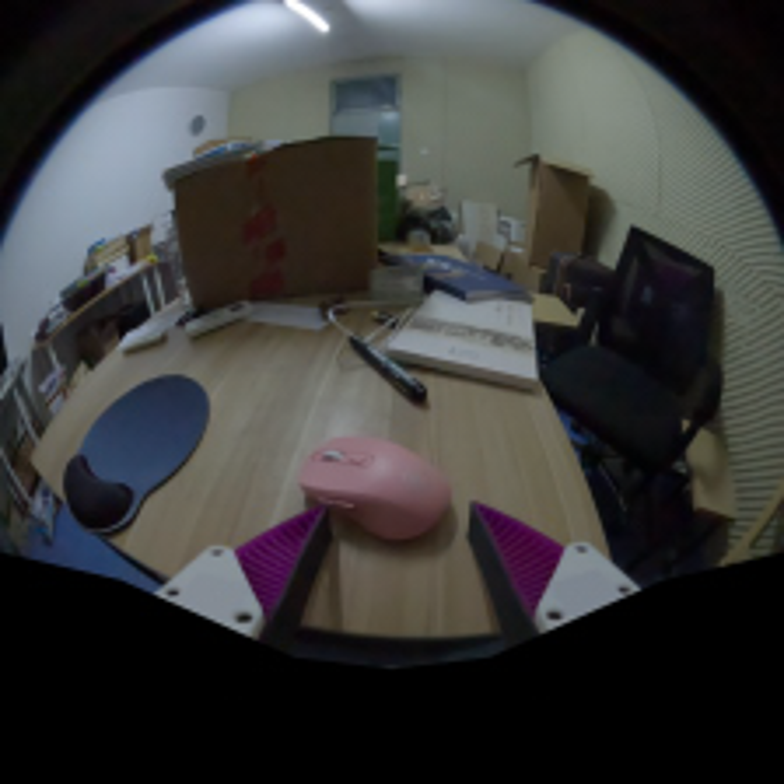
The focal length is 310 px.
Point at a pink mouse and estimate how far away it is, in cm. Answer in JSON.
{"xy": [386, 488], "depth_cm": 17.7}
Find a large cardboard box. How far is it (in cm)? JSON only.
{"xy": [299, 218], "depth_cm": 46.8}
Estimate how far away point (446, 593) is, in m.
0.155
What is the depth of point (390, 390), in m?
0.319
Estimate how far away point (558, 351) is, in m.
1.381
